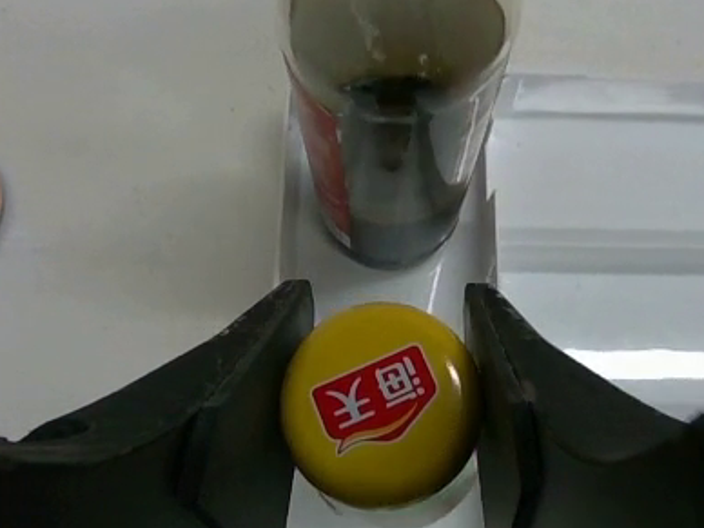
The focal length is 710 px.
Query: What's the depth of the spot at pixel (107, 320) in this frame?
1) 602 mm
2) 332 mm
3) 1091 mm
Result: 2) 332 mm
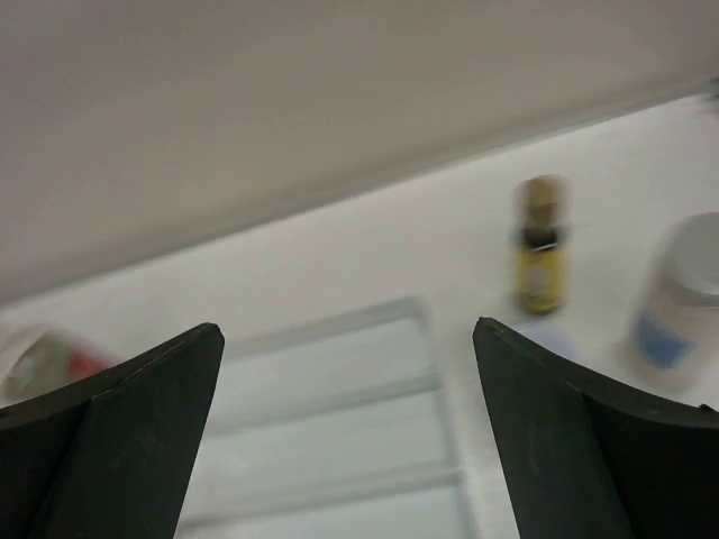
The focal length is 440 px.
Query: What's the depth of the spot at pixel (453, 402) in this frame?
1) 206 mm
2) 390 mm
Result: 2) 390 mm
